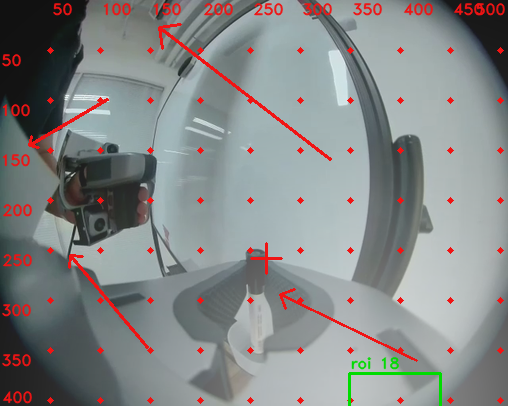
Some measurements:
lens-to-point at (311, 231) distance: 0.106 m.
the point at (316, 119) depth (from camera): 0.092 m.
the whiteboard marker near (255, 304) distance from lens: 0.103 m.
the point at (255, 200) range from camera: 0.145 m.
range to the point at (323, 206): 0.097 m.
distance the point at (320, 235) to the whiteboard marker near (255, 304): 0.097 m.
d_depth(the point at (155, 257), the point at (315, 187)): 0.710 m.
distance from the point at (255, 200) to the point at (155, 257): 1.190 m.
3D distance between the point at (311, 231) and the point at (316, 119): 0.106 m.
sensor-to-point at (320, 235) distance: 0.100 m.
